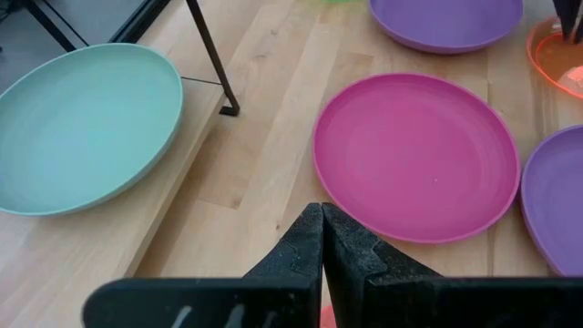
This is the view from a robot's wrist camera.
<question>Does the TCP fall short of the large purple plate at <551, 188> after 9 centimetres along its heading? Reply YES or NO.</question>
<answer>YES.</answer>
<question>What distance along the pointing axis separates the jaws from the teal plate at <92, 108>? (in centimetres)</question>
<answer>21.0 centimetres.</answer>
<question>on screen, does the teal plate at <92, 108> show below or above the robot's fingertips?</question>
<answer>Above.</answer>
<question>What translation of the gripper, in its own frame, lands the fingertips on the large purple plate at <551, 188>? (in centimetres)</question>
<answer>Right: 23.2 centimetres, then down: 5.7 centimetres, then forward: 15.5 centimetres.</answer>
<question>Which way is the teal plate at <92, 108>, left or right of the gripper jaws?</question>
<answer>Left.</answer>
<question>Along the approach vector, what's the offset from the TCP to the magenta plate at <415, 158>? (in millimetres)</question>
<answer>193 millimetres.</answer>
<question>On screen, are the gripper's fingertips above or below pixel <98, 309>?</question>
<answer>Above.</answer>
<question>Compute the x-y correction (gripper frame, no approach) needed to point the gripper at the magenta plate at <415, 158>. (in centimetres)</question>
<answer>Right: 11.5 centimetres, then down: 4.0 centimetres.</answer>
